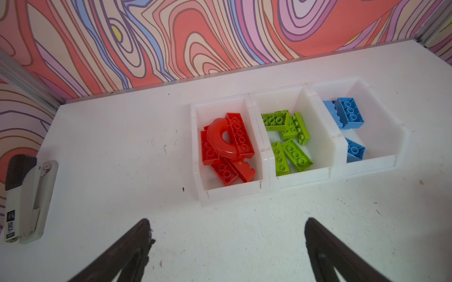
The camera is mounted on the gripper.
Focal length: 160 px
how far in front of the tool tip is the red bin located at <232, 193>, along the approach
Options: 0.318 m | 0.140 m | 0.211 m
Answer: 0.140 m
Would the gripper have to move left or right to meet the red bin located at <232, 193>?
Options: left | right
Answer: right
